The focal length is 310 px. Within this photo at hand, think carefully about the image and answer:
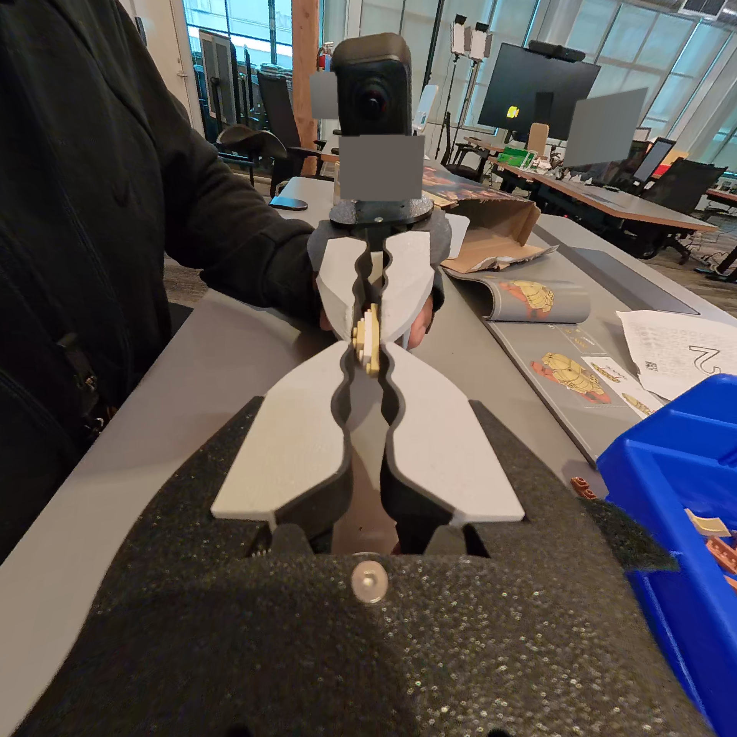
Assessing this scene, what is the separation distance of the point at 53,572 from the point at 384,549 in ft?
0.502

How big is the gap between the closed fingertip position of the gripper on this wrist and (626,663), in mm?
118

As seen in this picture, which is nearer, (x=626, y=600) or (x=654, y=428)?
(x=626, y=600)

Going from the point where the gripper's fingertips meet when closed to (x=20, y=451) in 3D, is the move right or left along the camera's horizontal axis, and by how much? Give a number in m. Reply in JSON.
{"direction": "left", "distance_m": 0.164}

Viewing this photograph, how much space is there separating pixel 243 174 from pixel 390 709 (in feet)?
14.201

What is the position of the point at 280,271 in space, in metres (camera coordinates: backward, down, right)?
(-0.286, -0.090, -0.082)

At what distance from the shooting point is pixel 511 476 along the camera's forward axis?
72 millimetres

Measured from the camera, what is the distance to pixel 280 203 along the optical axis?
0.582 m

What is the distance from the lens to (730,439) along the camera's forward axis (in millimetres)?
165

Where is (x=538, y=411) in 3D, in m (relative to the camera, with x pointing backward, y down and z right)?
(-0.264, 0.037, 0.145)

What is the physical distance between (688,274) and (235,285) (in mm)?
5120

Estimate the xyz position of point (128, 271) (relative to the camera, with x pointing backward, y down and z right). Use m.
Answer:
(-0.202, -0.063, -0.157)

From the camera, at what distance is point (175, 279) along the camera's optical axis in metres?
1.904

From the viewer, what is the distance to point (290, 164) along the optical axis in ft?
6.490

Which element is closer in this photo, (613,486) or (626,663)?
(626,663)

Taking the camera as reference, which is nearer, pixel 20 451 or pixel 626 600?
pixel 626 600

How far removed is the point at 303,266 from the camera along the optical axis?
0.932 feet

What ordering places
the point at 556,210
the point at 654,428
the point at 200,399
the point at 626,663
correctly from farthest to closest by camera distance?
the point at 556,210
the point at 200,399
the point at 654,428
the point at 626,663

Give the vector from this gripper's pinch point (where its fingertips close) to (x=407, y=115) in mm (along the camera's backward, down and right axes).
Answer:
(-41, -142, 23)

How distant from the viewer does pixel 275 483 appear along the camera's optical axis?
0.069 meters

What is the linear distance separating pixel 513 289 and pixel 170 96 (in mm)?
374

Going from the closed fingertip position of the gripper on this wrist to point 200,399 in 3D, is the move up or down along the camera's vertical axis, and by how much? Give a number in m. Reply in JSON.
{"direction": "down", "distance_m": 0.032}

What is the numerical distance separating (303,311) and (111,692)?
278 mm

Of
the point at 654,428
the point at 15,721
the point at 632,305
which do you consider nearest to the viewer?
the point at 15,721

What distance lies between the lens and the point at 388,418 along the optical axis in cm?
10.6

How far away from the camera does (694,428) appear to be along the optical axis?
0.165m

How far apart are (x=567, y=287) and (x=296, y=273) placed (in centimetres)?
31.9
